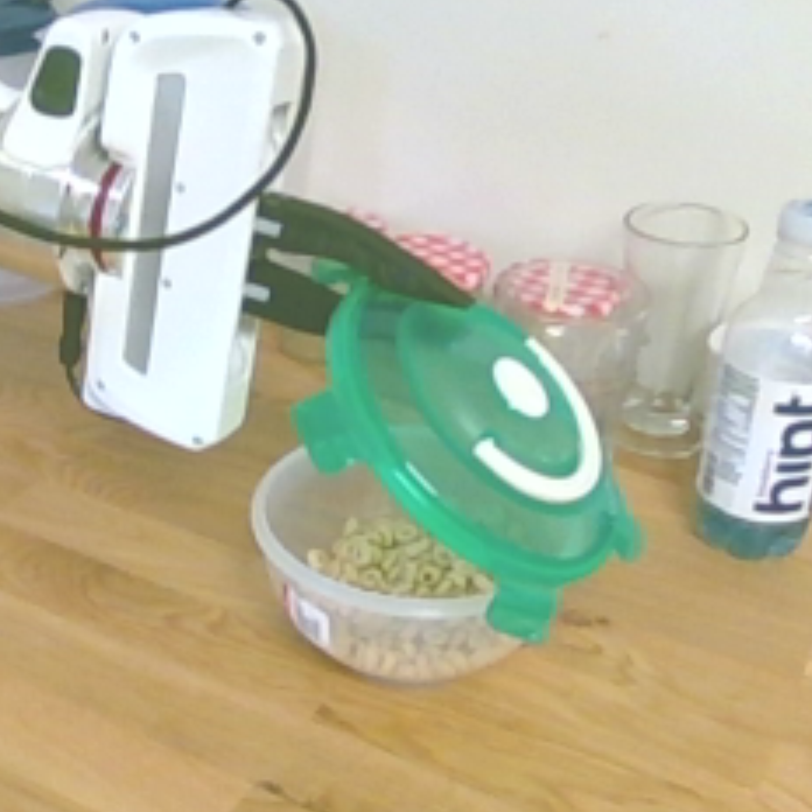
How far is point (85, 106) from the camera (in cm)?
59.2
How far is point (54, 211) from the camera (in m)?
0.602
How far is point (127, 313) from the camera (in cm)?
63.8
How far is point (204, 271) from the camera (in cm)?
61.0
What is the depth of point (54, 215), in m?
0.602
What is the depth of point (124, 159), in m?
0.606
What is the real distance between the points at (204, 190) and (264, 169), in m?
0.033
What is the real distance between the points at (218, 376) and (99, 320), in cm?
6.4
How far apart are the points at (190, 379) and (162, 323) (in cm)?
2.9
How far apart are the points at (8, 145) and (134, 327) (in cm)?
10.0
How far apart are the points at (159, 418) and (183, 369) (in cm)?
3.0
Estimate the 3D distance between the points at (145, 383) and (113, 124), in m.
0.122
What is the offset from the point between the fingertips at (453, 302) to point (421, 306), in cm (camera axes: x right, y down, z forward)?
-1.4, 0.2, -0.1
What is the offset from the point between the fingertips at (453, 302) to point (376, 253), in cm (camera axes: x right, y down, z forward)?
-3.3, -2.0, -0.5
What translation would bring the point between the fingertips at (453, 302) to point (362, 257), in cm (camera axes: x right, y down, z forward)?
-3.9, -1.9, -0.2
